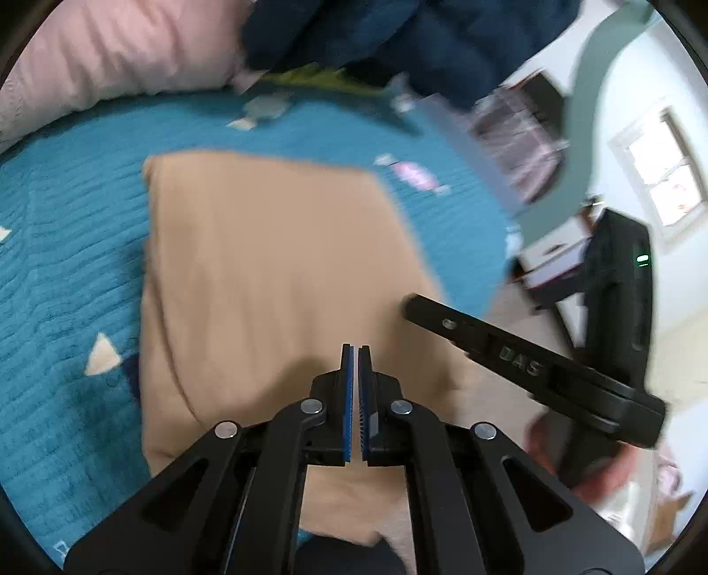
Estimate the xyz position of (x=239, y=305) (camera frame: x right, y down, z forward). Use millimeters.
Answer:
(-64, 12, 142)

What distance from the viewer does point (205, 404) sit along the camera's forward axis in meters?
0.120

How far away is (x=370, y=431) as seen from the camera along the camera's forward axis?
0.067 metres

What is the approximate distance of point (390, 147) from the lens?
51.7cm

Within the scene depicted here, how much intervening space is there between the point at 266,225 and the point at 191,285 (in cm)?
6.1

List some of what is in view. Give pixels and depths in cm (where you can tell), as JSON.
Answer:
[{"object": "teal bedspread", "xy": [58, 266]}, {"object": "tan garment", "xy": [275, 274], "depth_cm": 15.9}]

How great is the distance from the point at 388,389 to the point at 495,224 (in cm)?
67.3

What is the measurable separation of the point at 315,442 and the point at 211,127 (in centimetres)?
40.1

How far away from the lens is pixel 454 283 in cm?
42.2

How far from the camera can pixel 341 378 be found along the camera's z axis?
91 millimetres

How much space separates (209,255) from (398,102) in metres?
0.814

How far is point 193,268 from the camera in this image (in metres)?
0.130

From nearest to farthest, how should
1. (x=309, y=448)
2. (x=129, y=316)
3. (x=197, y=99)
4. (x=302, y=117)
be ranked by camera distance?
(x=309, y=448)
(x=129, y=316)
(x=197, y=99)
(x=302, y=117)

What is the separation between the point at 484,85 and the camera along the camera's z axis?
0.421 metres

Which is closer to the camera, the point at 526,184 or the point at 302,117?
the point at 302,117

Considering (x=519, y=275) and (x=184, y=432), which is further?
(x=519, y=275)

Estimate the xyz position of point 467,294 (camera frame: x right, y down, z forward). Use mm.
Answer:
(189, 17, 429)

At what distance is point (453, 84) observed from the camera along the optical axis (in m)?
0.416
